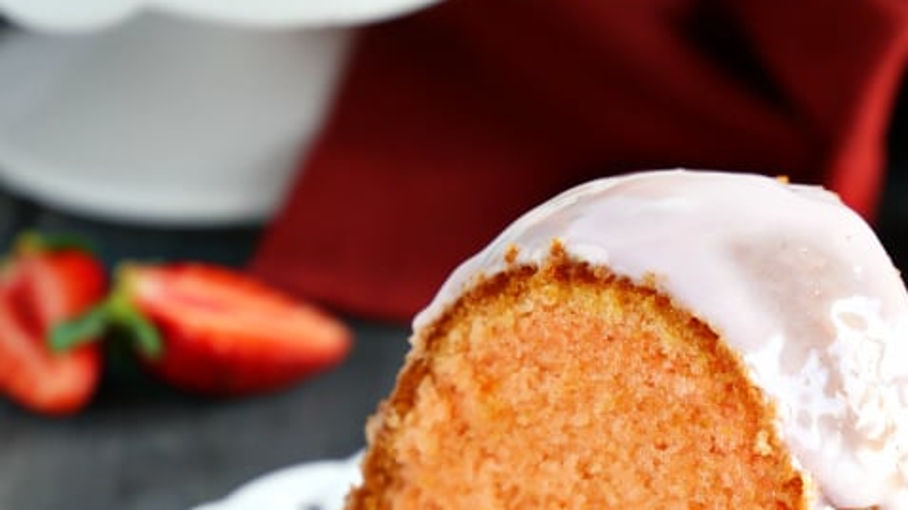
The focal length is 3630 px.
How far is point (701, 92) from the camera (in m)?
0.752
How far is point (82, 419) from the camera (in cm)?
68.3
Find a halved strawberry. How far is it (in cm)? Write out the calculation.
Position in the image: (216, 328)
Edge pixels: (73, 322), (347, 351)
Size in the image = √((347 − 73)² + (351 − 322)²) = 276 px
Actual size ≈ 5.2 cm
Depth = focal length × actual size / size in the image = 3630 × 5.2 / 276 = 68.4 cm
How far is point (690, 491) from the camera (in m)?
0.488
